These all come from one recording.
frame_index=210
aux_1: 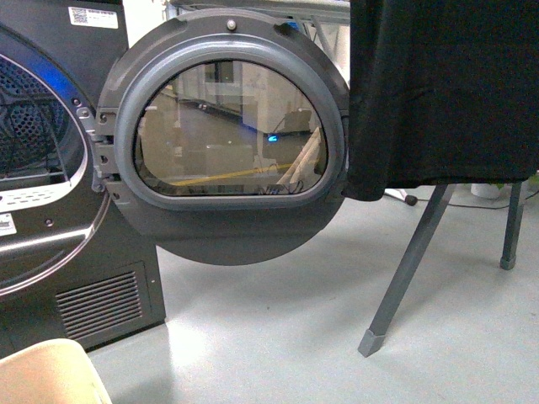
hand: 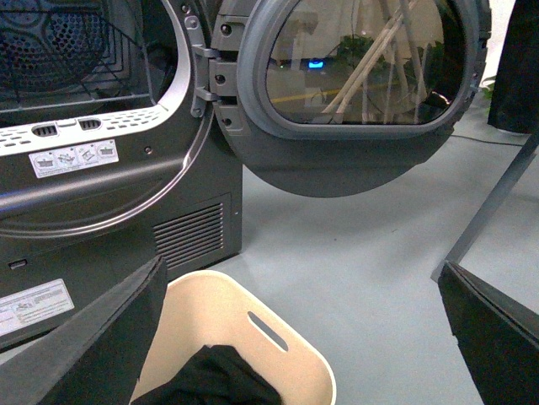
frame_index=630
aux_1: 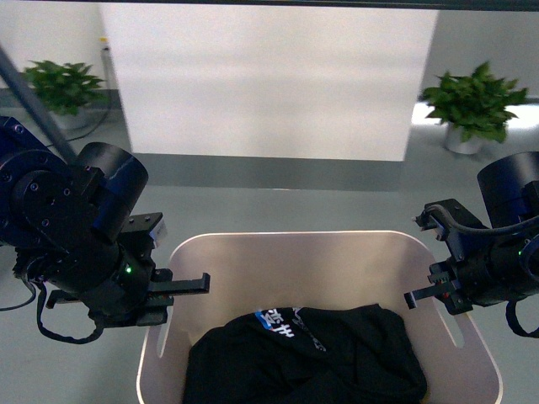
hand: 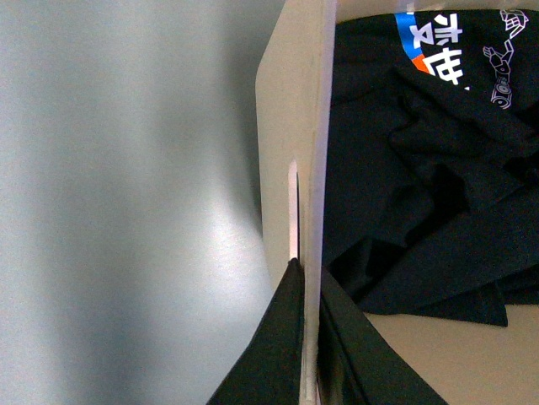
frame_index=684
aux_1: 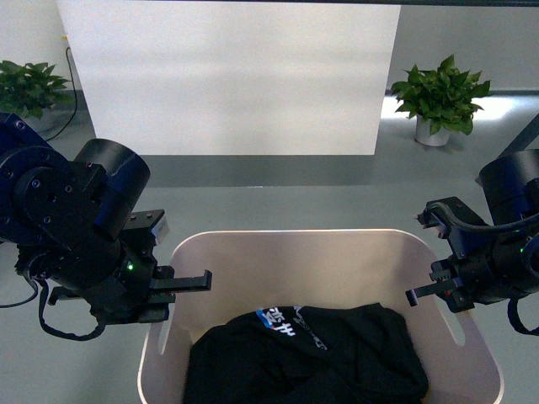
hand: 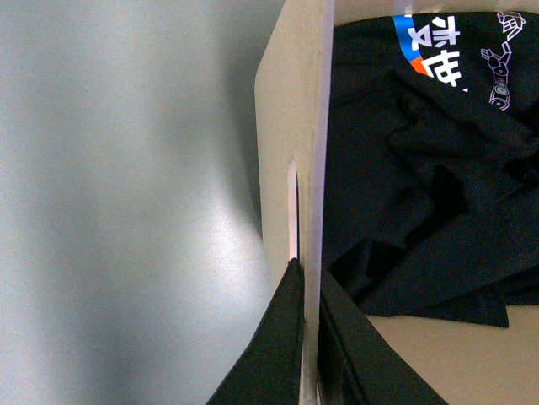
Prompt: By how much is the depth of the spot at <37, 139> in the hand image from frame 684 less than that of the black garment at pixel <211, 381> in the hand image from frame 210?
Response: 18.8 cm

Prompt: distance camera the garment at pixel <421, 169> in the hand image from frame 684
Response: 28.3 cm

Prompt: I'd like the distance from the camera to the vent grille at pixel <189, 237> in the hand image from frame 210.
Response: 73.6 cm

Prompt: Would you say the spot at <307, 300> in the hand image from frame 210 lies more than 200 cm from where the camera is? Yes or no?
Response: No

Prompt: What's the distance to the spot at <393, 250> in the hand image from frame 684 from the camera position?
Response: 28.8 cm

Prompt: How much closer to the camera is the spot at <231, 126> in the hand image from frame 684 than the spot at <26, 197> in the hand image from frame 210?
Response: 18.0 cm

